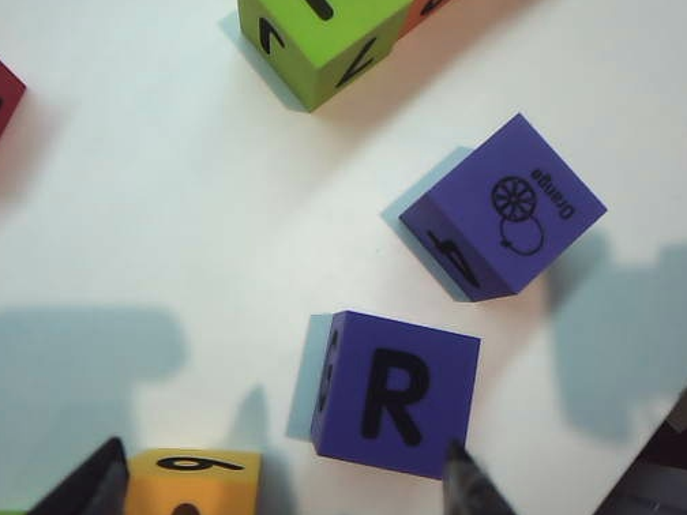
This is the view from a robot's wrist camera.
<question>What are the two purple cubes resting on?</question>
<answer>The two purple cubes are resting on a white surface.</answer>
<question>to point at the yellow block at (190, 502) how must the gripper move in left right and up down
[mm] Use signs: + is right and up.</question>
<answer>[-42, -100]</answer>
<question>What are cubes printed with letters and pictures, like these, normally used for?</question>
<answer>Playing and learning letters</answer>
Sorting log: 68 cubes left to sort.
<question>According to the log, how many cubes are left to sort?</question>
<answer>There are 68 cubes left to sort.</answer>
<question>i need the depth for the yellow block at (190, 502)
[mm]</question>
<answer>202</answer>
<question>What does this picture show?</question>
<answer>Colourful cubes marked with letters, numbers and pictures are scattered on a white surface, with dark gripper tips at the bottom edge.</answer>
